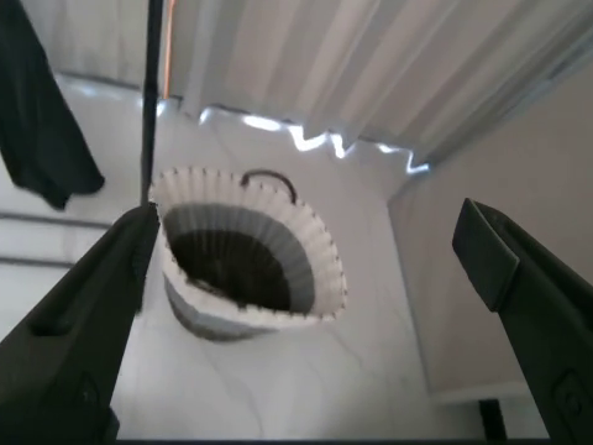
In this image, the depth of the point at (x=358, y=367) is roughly 136 centimetres.
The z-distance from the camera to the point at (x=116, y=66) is 145 centimetres.
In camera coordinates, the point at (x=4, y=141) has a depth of 79 centimetres.
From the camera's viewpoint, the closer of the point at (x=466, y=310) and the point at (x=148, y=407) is the point at (x=148, y=407).
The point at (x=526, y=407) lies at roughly 126 centimetres from the camera.
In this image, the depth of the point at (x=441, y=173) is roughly 151 centimetres.
